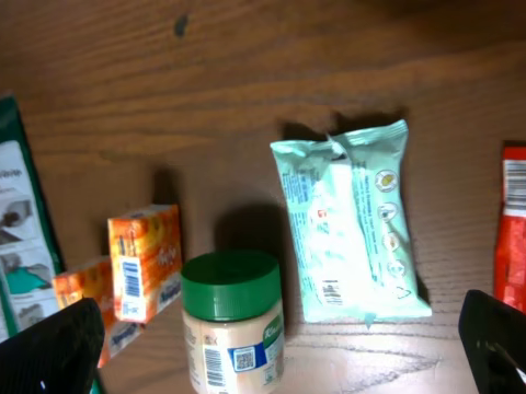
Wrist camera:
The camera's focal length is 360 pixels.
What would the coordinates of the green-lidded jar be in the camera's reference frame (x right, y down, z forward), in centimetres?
(-2.5, 5.8, 20.8)
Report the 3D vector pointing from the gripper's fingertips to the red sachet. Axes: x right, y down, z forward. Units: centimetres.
(14.9, 1.3, 11.5)
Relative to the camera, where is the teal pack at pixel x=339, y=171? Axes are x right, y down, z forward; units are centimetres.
(3.9, -1.4, 21.2)
